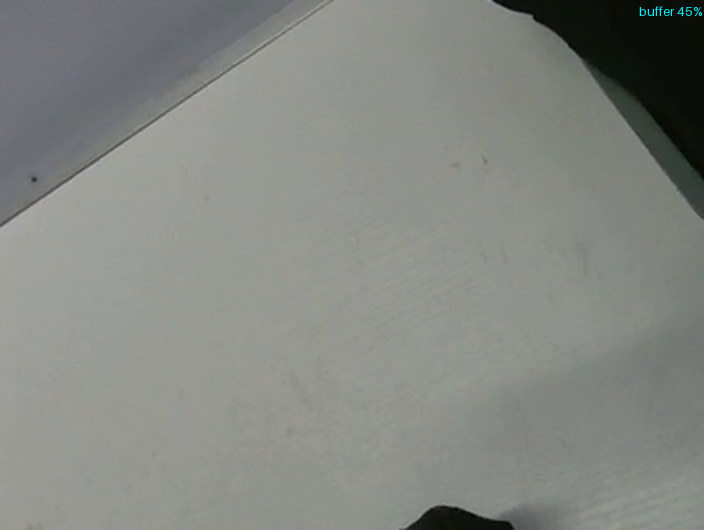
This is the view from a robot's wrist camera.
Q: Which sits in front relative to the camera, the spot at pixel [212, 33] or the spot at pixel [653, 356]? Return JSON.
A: {"estimate": "spot at pixel [653, 356]"}
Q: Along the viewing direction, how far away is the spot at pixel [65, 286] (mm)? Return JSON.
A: {"estimate_mm": 471}
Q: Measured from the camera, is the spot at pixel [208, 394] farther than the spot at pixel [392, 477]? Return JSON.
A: {"estimate": true}
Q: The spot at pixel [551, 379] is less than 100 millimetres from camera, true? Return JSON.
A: {"estimate": false}
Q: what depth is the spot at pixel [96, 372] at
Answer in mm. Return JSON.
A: {"estimate_mm": 438}
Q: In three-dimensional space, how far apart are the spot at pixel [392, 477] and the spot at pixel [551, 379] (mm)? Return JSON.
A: {"estimate_mm": 87}
